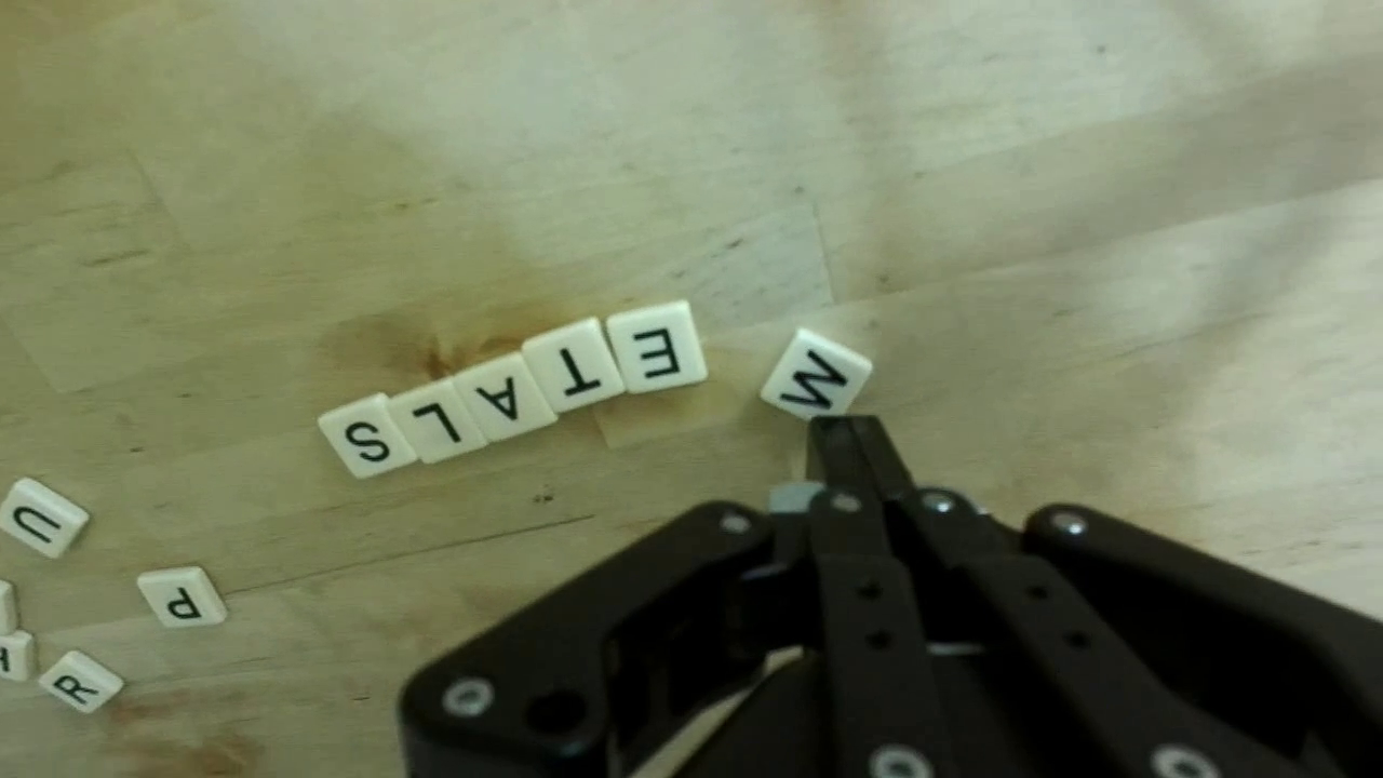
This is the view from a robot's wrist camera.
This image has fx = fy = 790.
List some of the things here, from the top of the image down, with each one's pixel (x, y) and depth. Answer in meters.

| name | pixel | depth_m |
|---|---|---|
| white letter tile | [656, 348] | 0.174 |
| white letter tile | [574, 366] | 0.177 |
| white letter tile | [816, 375] | 0.179 |
| white letter tile | [504, 398] | 0.183 |
| white letter tile | [433, 417] | 0.187 |
| white letter tile | [363, 433] | 0.191 |
| white letter tile | [32, 513] | 0.212 |
| white letter tile | [184, 597] | 0.222 |
| white letter tile | [9, 615] | 0.233 |
| white letter tile | [17, 652] | 0.239 |
| white letter tile | [77, 680] | 0.243 |

